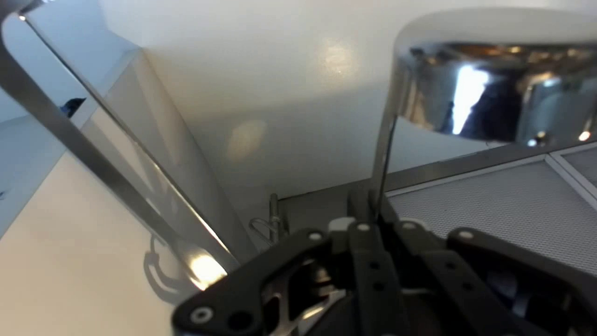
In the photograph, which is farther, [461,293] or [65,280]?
[65,280]

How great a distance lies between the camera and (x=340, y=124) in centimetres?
42.1

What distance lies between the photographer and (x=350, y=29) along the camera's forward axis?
349 mm

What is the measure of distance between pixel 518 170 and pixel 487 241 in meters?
0.388

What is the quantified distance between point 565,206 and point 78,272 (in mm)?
467

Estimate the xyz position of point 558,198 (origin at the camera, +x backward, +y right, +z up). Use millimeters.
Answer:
(-396, 298, -34)

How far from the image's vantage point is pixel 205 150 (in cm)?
43.3

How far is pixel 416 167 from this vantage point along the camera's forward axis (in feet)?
1.551

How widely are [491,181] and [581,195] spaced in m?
0.091

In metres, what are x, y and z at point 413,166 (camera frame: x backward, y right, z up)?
(-0.473, 0.155, 0.003)

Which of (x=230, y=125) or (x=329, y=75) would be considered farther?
(x=230, y=125)

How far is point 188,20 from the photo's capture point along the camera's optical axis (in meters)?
0.333

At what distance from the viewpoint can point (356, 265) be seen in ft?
0.316

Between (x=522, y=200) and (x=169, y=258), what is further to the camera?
(x=522, y=200)

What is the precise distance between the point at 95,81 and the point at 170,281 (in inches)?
8.99

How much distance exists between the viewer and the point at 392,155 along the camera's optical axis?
0.456 metres

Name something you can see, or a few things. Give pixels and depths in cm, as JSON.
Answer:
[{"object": "slanting silver metal strip", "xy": [116, 185], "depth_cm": 15.6}]

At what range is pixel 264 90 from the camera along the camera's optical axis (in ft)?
1.262
